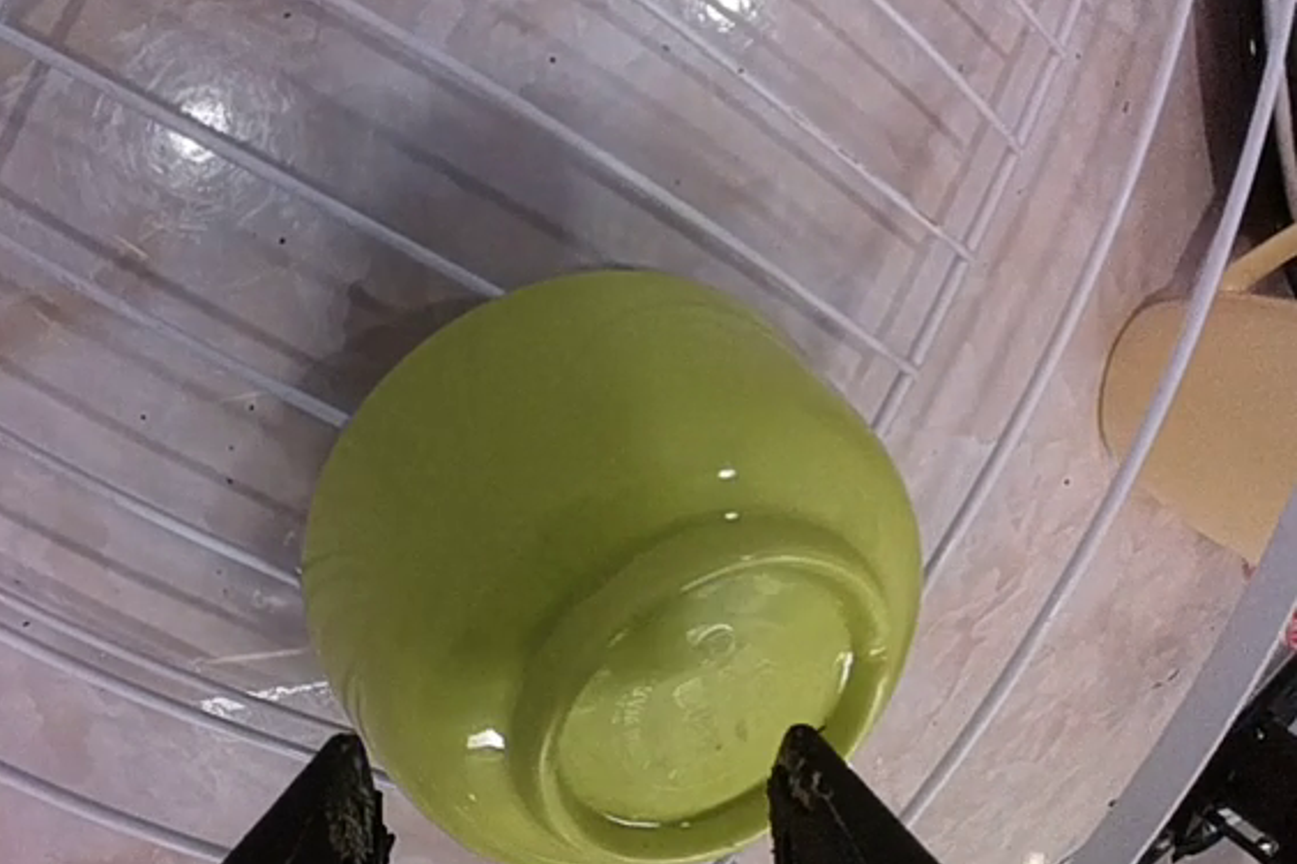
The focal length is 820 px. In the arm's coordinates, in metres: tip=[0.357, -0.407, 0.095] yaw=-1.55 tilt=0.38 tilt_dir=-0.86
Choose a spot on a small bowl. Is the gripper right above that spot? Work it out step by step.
Small bowl: at (613, 547)
Spot straight below the gripper: (562, 750)
Gap right in the image ≈ 0.009 m
Gap up in the image ≈ 0.027 m
Image right, in the arm's axes = (cos(yaw), sin(yaw)) = (cos(-1.55), sin(-1.55)) = (0.021, -1.000)
Image up, in the arm's axes = (-sin(yaw), cos(yaw)) = (1.000, 0.021)
Move = gap right · image right + gap up · image up = 0.009 · (0.021, -1.000) + 0.027 · (1.000, 0.021) = (0.027, -0.008) m
Target = tip + move = (0.357, -0.407) + (0.027, -0.008) = (0.384, -0.415) m
Length of the move = √(0.027² + (-0.008)²) = 0.028 m
Lined up (within 0.02 m)? 0.028 ≥ 0.02, so no
